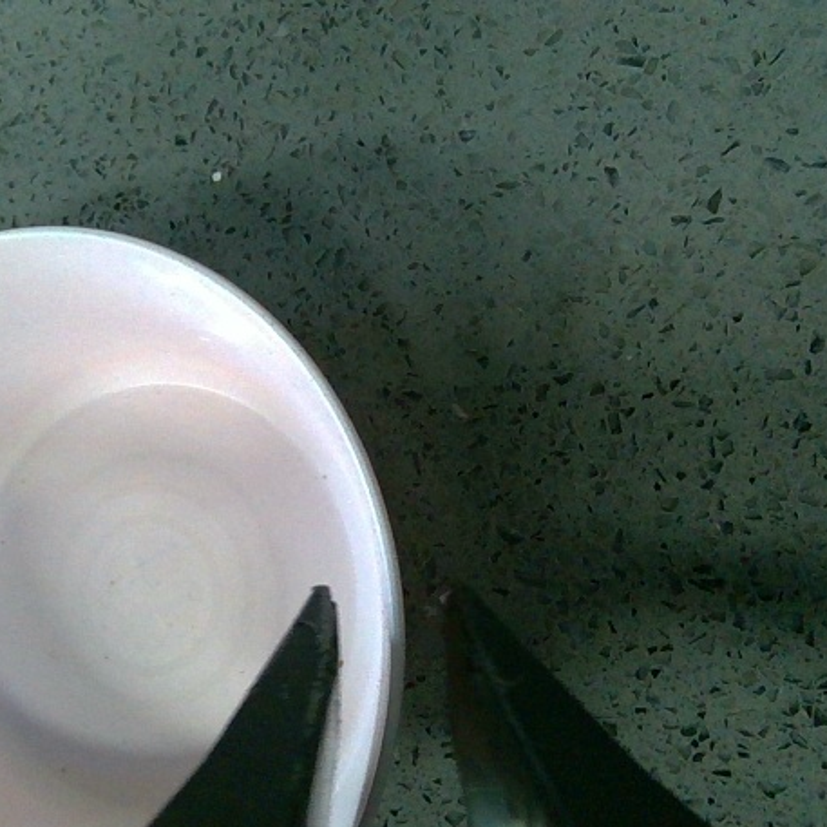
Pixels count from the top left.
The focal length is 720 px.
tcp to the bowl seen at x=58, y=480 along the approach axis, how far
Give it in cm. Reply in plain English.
Depth-wise, along the approach, the bowl lies in front of the fingers by 5 cm.

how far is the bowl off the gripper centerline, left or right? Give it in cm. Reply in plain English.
Laterally, the bowl lies away from the gripper tips by 6 cm left.

